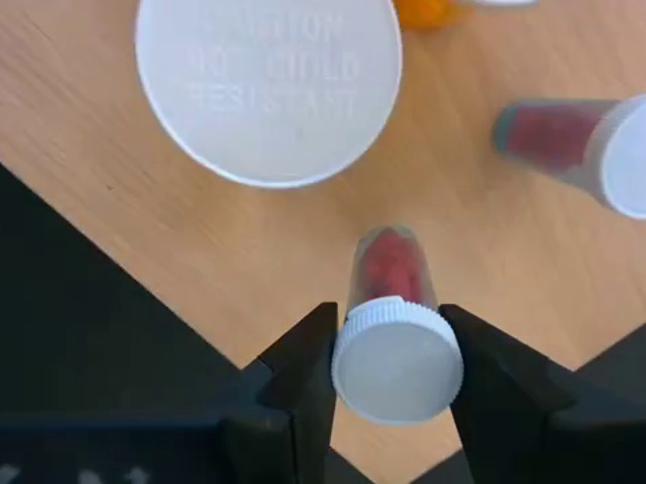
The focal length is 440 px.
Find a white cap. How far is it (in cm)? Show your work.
Position in the image: (397, 358)
Opposite edges: (333, 359), (460, 359)
Apparent size = 460 - 333 = 127 px
Physical size ≈ 2.4 cm
Depth = focal length × physical size / apparent size = 440 × 2.4 / 127 = 8.3 cm
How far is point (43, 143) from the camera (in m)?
0.144
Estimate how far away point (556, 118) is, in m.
0.121
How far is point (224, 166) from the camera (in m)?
0.082
